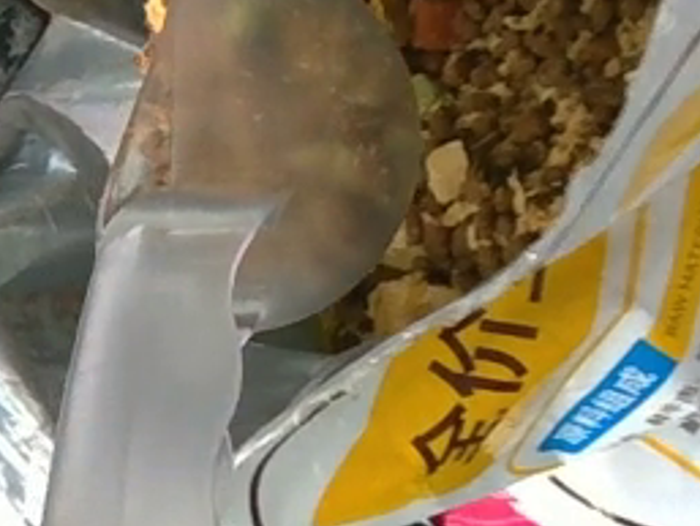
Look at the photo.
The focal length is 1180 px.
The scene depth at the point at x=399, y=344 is twenty centimetres.
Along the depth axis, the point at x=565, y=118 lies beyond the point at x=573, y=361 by eight centimetres.
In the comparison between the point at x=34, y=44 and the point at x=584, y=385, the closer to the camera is the point at x=584, y=385.
